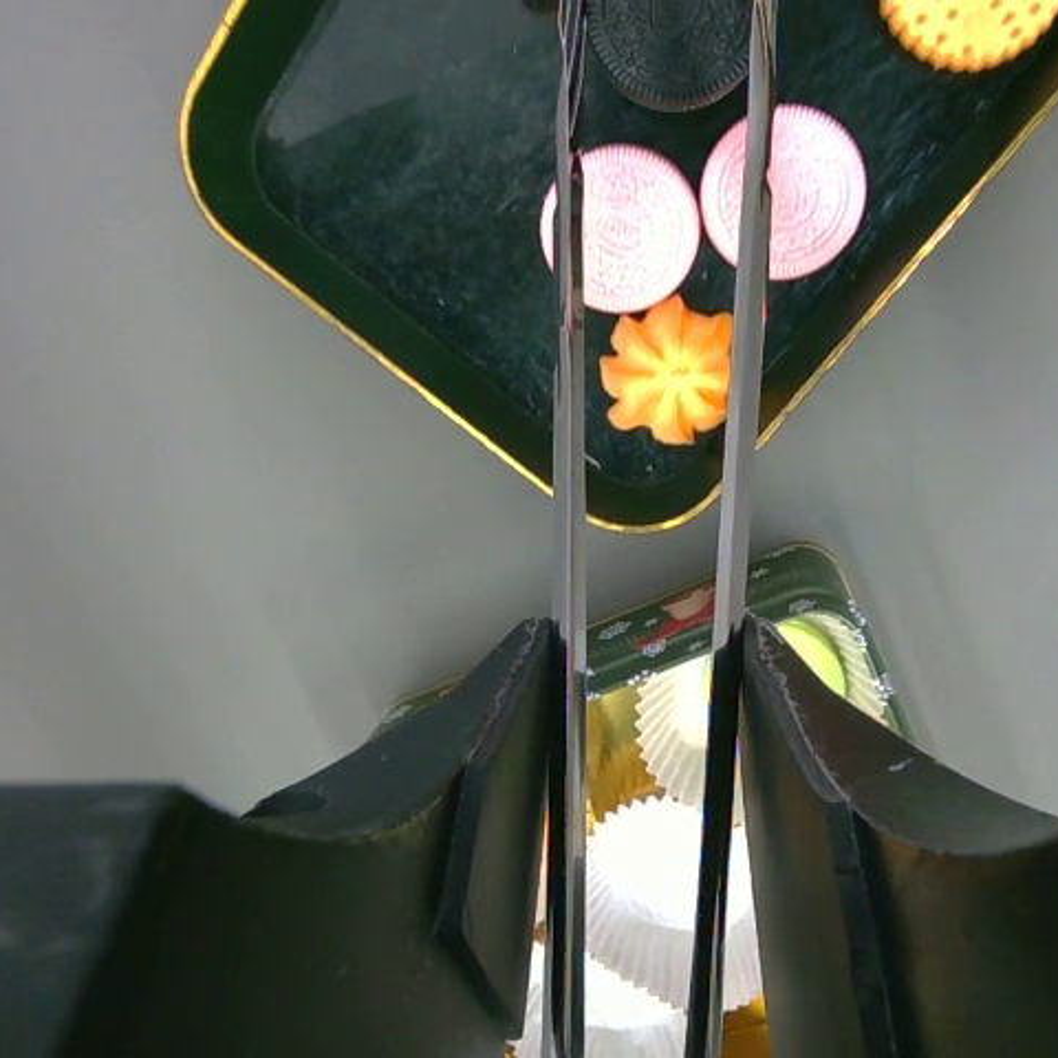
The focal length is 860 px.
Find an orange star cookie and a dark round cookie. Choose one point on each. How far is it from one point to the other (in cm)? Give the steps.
Orange star cookie: pixel (664, 373), depth ≈ 24.7 cm
Dark round cookie: pixel (675, 56), depth ≈ 22.5 cm
Difference across the image ≈ 8.0 cm
Depth difference = 24.7 - 22.5 = 2.2 cm
Straight-line distance = sqrt(difference across the image^2 + depth difference^2) = sqrt(8.0^2 + 2.2^2) = 8.3 cm
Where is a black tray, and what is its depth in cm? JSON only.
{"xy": [371, 137], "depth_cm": 24.7}
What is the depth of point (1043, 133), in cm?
23.4
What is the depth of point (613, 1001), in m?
0.292
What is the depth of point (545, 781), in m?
0.130
